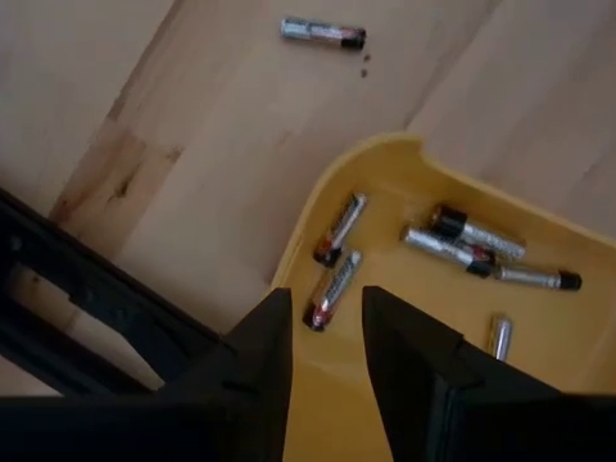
the yellow tray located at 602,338 horizontal side vs hand - Right.
jaw tip to the silver battery located at 502,322 distance - 16.6 centimeters.
depth reading for the silver-and-black battery located at 476,258 - 21.5 centimeters.
the yellow tray depth (from camera) - 23.0 centimeters.
hand lateral shift for the silver-and-black battery located at 476,258 - 8.9 centimeters to the right.
